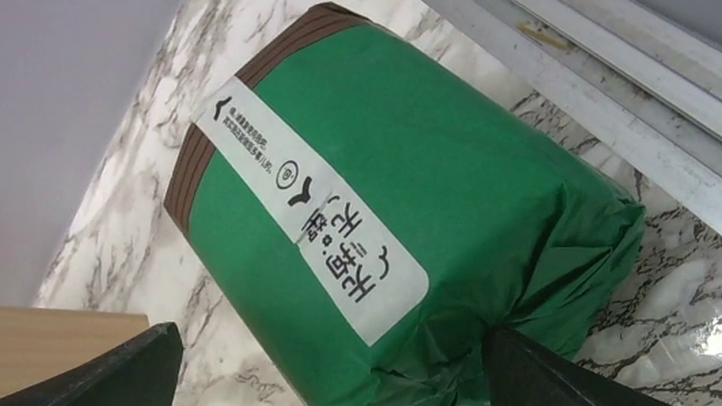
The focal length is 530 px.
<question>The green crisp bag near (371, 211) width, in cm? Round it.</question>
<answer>9</answer>
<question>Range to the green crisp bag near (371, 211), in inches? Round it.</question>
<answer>5</answer>
